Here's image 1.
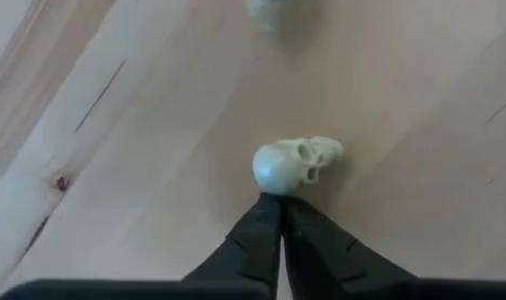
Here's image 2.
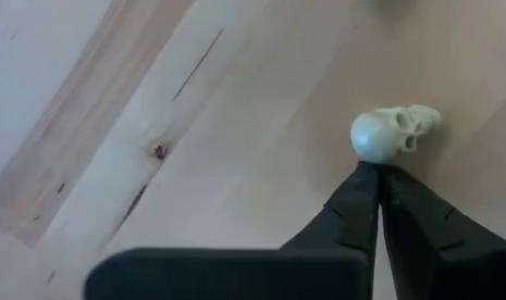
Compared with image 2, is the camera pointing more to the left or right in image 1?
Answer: right
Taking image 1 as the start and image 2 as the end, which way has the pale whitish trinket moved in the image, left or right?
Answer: right
